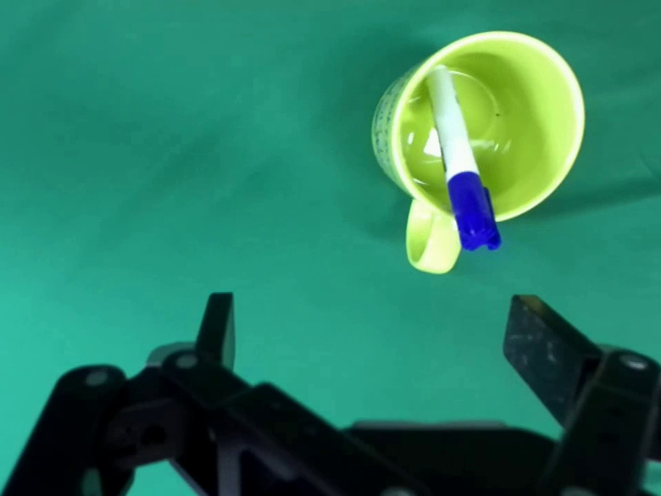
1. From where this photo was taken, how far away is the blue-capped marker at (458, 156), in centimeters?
25.0 cm.
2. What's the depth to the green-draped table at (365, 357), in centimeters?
36.8 cm.
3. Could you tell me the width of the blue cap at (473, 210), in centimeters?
1.6 cm.
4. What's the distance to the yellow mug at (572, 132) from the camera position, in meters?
0.234 m.
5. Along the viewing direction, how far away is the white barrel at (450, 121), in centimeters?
26.7 cm.
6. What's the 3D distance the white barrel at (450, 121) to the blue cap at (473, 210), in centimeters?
6.4 cm.
